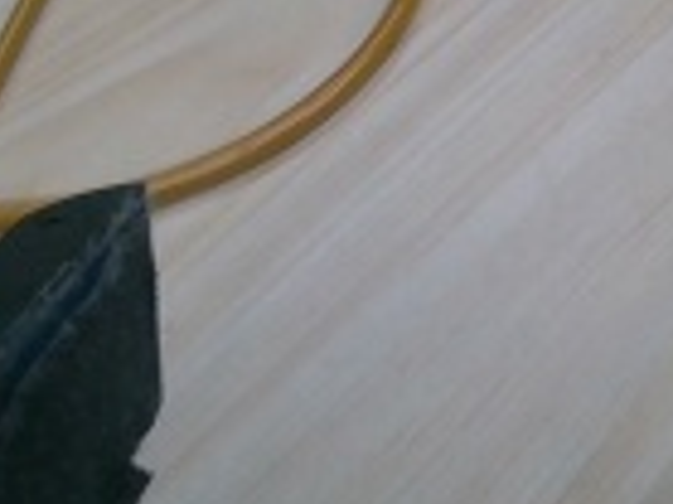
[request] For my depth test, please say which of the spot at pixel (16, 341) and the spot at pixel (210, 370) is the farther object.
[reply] The spot at pixel (210, 370).
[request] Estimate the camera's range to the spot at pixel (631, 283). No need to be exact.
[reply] ~18 cm.
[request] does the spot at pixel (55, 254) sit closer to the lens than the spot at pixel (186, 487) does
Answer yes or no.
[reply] Yes.
